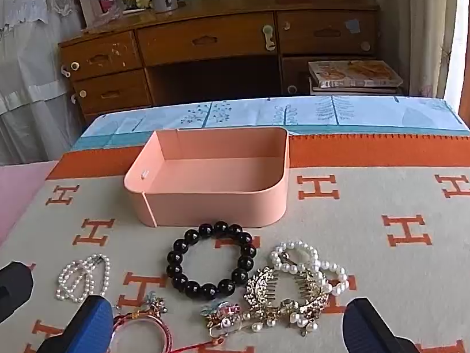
Operator: Range to the pink tray?
Robot: Somewhere near 44.7 cm.
Operator: Would a 41 cm slot accommodate the pink tray widthwise? Return a boolean.
Robot: True
